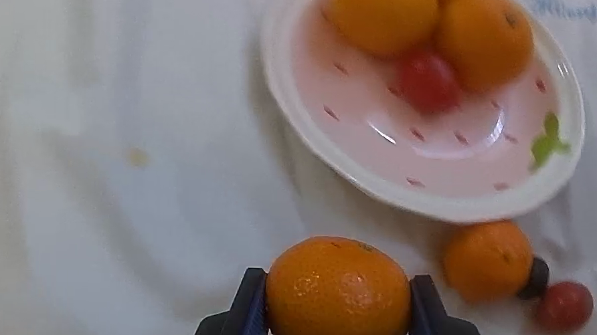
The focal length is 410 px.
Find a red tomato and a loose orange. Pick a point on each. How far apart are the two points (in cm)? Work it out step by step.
Red tomato: at (427, 81), depth ≈ 21.5 cm
Loose orange: at (489, 261), depth ≈ 17.5 cm
Offset in the image plane ≈ 9.3 cm
Depth offset = 21.5 - 17.5 = 4.0 cm
Distance = sqrt(offset in the image plane^2 + depth offset^2) = sqrt(9.3^2 + 4.0^2) = 10.1 cm
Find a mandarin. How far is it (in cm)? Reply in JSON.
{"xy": [338, 311], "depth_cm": 9.7}
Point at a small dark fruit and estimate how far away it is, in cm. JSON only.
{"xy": [536, 278], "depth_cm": 18.9}
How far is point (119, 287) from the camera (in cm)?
15.6
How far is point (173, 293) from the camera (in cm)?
16.3
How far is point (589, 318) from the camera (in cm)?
19.0
